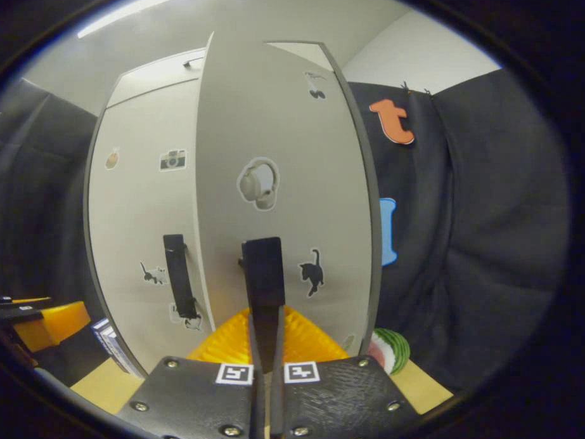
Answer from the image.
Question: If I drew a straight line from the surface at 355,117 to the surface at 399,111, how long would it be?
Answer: 701 millimeters

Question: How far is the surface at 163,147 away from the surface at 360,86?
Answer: 919 millimeters

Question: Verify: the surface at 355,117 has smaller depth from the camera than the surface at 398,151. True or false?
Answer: true

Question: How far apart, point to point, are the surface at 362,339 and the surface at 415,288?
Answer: 641 millimeters

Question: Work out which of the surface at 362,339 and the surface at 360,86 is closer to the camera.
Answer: the surface at 362,339

